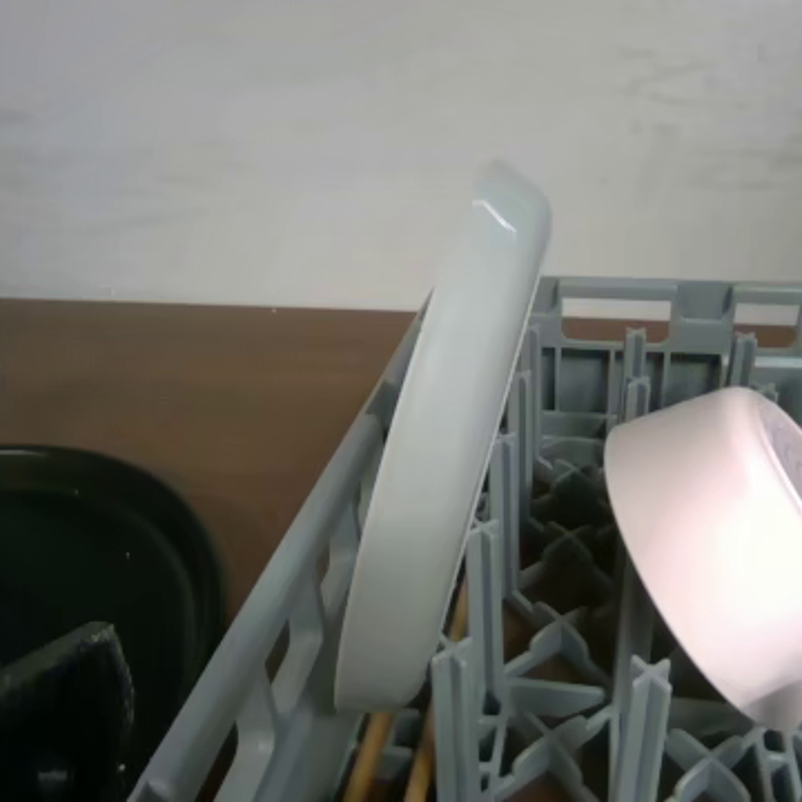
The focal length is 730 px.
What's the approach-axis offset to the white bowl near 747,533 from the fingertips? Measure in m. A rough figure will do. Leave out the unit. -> 0.11
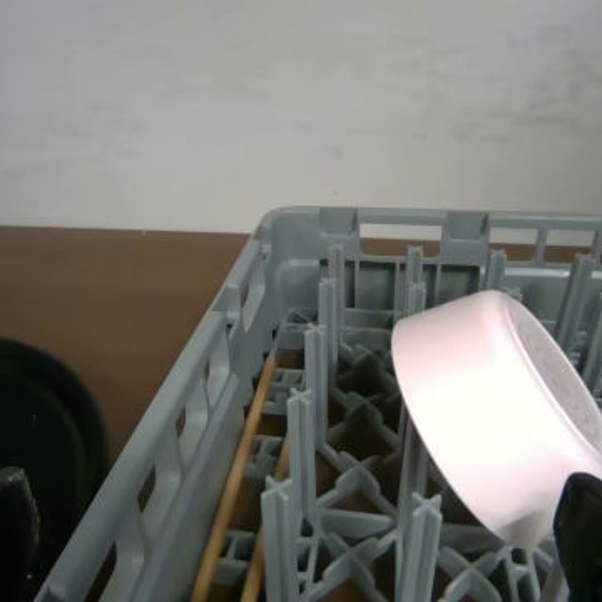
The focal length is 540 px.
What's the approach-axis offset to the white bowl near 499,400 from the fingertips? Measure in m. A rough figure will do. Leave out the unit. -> 0.11
